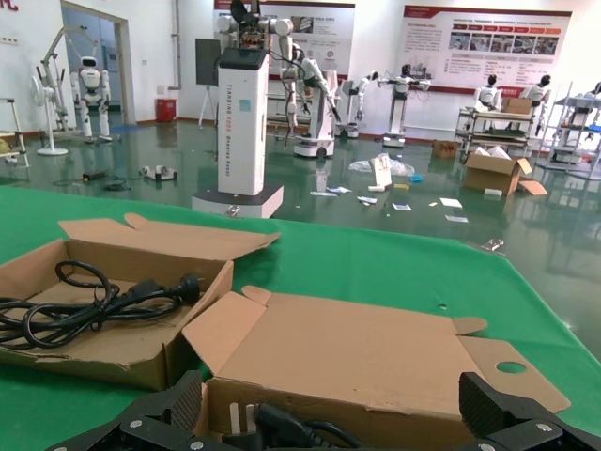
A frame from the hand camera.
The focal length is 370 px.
I wonder if the cardboard box at (376,361) is further away from the camera than the green table cover at (376,258).
No.
Is the distance from the camera to the white robot pedestal at (241,123) smaller than the distance from the camera to pixel (419,122)?
Yes.
How far from the camera would you say pixel (338,167) is, in m?
Roughly 4.99m.
Would you say pixel (16,333) lies more than 0.9m from where the camera is?
No.
What's the depth of pixel (35,138) in this frame, in m?
Roughly 4.87m.
If I'm looking through this camera, how far away is pixel (189,231), in m?
Roughly 0.69m.
How much distance lies between the cardboard box at (376,361) and the white robot pedestal at (241,123), point to point, in m?
Roughly 2.35m.
I want to know how far pixel (578,237) is from the camera. Report lengths in m.
Roughly 3.18m.
